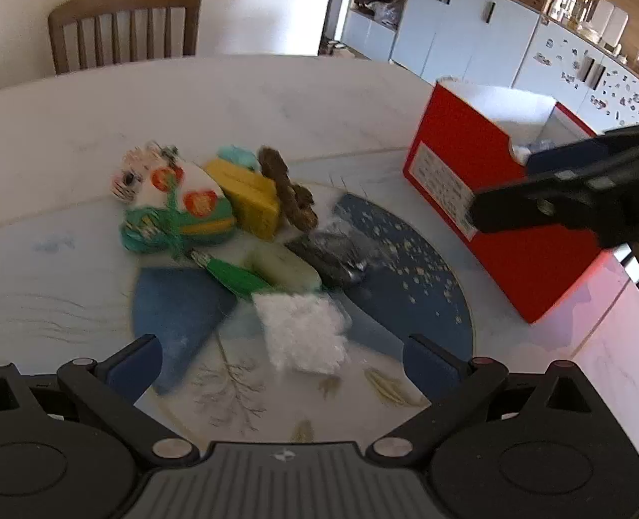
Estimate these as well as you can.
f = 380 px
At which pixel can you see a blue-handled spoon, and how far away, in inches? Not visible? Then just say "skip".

skip

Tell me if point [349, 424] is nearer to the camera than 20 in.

yep

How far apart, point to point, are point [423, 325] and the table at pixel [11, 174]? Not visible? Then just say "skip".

15.3 in

